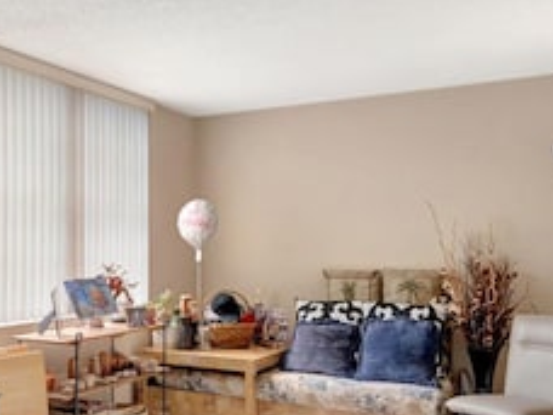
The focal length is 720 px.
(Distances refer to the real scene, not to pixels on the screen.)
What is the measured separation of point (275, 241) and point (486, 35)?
7.86 ft

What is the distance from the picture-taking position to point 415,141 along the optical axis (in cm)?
556

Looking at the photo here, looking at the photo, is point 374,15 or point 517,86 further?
point 517,86

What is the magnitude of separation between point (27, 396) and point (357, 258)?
292 cm

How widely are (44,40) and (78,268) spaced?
1.60 m

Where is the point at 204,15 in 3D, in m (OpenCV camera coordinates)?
(-0.37, -0.94, 3.59)

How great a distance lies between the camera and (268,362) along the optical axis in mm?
4849

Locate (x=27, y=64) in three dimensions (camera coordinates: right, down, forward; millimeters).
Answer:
(-1484, -850, 4122)

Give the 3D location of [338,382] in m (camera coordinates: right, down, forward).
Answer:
(0.36, 1.11, 4.61)

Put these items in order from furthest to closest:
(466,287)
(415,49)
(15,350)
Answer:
(466,287) > (415,49) > (15,350)

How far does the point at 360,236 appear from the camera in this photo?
568 cm

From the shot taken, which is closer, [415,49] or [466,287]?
[415,49]

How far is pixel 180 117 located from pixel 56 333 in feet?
8.56

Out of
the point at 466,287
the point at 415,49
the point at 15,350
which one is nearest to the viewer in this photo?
the point at 15,350

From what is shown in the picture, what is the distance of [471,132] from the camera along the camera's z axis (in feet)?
17.8

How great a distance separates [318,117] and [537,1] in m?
2.35

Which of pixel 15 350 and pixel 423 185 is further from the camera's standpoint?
pixel 423 185

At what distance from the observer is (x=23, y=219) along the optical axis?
165 inches

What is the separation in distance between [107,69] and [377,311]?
2.46 m

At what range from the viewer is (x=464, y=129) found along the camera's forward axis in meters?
5.44

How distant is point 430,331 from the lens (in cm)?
478

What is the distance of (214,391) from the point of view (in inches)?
190

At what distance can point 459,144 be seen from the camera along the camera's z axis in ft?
17.9
